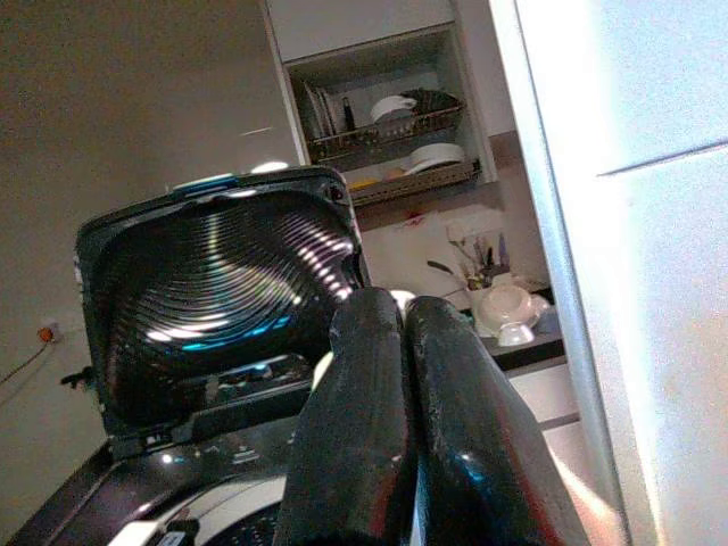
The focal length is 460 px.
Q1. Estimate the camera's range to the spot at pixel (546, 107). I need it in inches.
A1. I'd say 12.6 inches.

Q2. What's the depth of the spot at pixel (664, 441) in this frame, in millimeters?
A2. It's 311 millimeters away.

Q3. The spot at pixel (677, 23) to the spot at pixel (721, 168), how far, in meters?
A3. 0.080 meters or so.

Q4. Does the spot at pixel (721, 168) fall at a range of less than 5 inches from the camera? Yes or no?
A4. no

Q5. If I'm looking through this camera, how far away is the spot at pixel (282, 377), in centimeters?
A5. 76.5 centimeters, roughly.

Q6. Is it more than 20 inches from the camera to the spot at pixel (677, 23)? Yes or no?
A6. no

